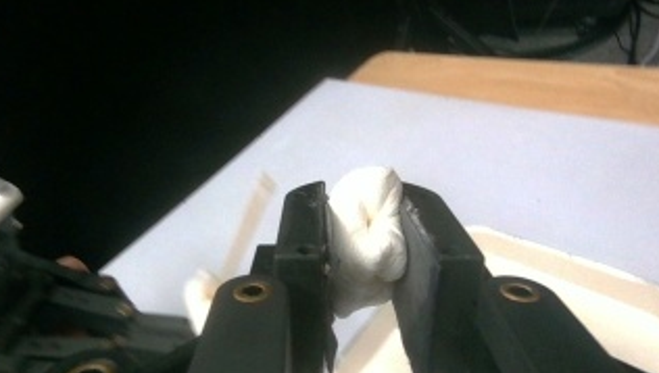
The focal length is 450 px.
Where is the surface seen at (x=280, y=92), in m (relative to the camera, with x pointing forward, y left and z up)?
(1.143, 0.124, 0.235)

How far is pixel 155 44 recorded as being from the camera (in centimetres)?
93.8

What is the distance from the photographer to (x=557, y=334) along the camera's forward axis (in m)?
0.06

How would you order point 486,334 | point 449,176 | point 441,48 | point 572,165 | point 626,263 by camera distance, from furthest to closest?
point 441,48 > point 449,176 > point 572,165 > point 626,263 > point 486,334

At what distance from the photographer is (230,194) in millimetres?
504

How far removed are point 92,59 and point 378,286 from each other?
0.95 metres

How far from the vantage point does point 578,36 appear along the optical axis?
1.46 m

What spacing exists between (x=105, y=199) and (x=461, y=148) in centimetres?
80.2

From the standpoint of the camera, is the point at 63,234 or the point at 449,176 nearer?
the point at 449,176

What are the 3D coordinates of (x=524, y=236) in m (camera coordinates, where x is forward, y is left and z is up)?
(0.308, -0.131, -0.034)

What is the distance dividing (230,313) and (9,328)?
0.19m

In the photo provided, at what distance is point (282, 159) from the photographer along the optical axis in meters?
0.51

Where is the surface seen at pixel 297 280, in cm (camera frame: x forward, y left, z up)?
(7.6, 0.5, -1.6)

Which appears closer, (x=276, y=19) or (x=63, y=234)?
(x=63, y=234)

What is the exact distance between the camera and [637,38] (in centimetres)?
139.3

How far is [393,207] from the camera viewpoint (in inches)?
3.87

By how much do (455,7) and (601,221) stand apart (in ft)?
4.52

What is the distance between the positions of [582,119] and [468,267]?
0.35 m

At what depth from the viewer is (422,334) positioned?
8.1 cm

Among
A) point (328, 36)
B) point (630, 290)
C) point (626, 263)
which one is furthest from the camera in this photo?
point (328, 36)

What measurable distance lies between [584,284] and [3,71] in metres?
0.95

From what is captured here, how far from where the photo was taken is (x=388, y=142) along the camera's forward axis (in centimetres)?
45.2

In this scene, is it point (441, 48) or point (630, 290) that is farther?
point (441, 48)
